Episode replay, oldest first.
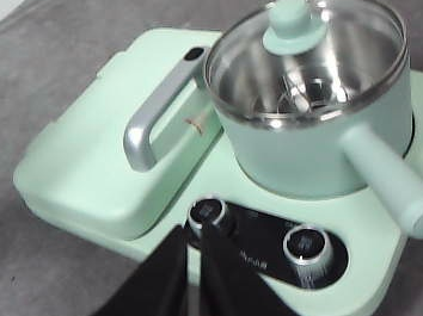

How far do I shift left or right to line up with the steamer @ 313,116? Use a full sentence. For the fingers to line up with the steamer @ 313,116, the hand should shift 8.4 centimeters right.
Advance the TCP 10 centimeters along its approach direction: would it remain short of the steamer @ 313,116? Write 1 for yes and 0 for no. 1
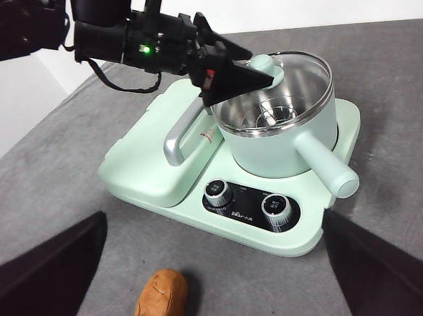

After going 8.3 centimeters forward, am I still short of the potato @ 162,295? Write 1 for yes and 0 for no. 1
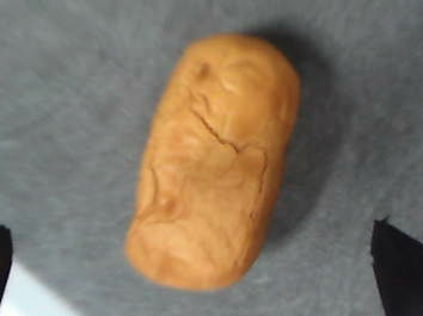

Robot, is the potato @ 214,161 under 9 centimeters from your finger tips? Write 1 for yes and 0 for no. 1
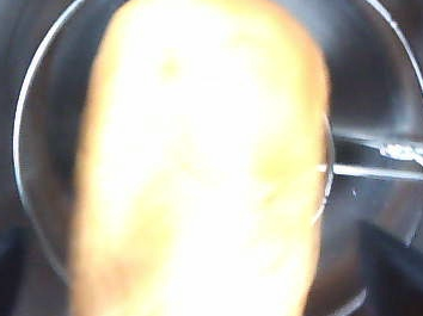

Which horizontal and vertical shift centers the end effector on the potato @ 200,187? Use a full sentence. The sideways and vertical offset from the gripper's axis to the potato @ 200,187 is 0.1 centimeters right and 2.5 centimeters up.
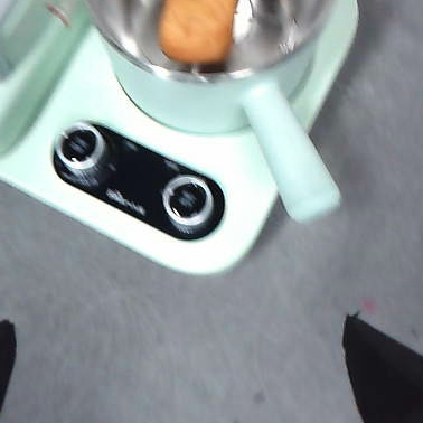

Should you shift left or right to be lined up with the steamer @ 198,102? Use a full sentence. To reach the steamer @ 198,102, the hand has to go right.
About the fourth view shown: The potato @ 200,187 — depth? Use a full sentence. Judging by eye, the potato @ 200,187 is 9.7 centimeters from the camera.
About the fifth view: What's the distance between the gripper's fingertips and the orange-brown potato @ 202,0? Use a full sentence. The distance separating the orange-brown potato @ 202,0 from the fingertips is 23.4 centimeters.
